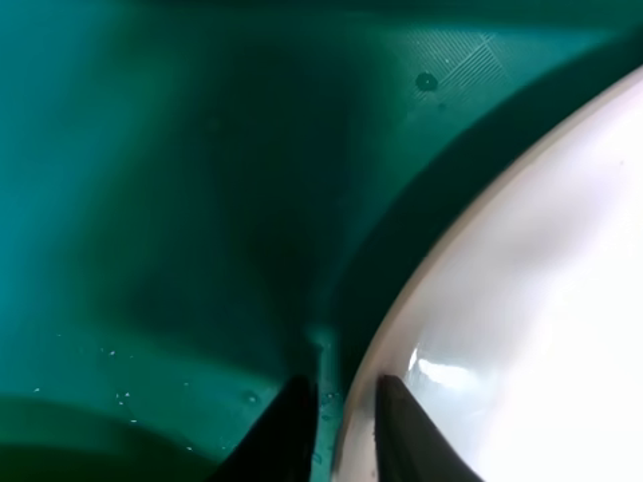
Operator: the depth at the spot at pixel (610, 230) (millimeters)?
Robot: 83 millimeters
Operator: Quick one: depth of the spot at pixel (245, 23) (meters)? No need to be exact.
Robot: 0.07 meters
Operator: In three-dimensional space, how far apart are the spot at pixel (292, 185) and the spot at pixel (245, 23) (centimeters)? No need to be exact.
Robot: 3 centimeters
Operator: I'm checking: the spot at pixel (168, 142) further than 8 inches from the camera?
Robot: no
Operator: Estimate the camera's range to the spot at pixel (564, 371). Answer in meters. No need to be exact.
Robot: 0.09 meters
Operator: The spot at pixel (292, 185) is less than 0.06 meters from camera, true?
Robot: no
